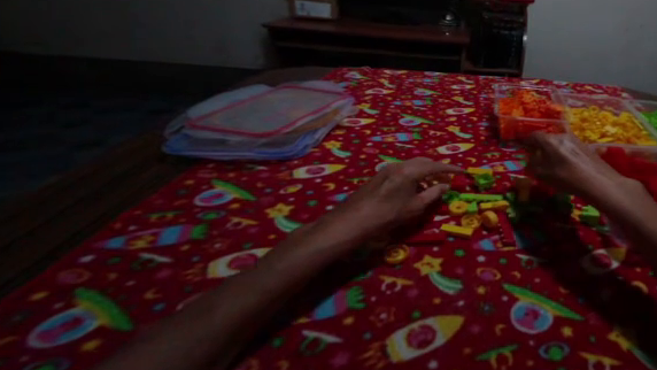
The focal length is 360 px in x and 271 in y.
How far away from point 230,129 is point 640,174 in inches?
19.92

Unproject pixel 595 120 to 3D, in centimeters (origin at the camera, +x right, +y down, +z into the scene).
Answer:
(37.2, -11.0, 44.3)

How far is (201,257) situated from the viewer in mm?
425

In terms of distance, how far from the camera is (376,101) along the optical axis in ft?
2.19

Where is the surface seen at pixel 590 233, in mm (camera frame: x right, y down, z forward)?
(251, 82, 333)

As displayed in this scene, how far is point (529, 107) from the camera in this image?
1.542ft

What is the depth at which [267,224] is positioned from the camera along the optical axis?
0.44 metres

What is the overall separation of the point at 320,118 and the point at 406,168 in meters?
0.25

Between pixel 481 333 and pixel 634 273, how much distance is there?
0.509 ft

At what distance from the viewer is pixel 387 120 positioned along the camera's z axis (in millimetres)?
602

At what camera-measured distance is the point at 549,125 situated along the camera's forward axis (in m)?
0.44

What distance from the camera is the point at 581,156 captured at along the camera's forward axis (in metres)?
0.28

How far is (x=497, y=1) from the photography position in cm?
129.7

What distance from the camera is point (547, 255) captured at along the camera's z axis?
328 mm

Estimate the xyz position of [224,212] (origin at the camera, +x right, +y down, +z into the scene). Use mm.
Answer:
(-90, 29, 467)
